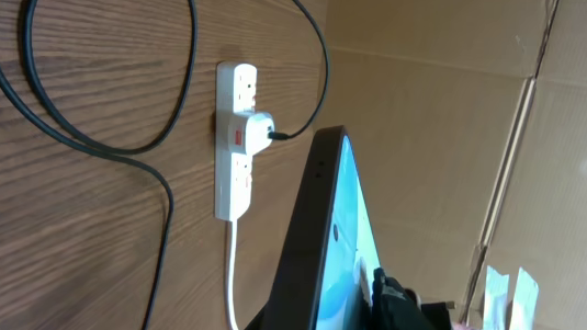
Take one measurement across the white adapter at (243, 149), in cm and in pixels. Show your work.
Real size ≈ 20.2 cm
Edges: (243, 213), (245, 64)
Apparent size = √((245 − 243)² + (213 − 64)²) = 149 px
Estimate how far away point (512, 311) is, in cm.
82.1
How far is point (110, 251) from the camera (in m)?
0.317
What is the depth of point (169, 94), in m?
0.351
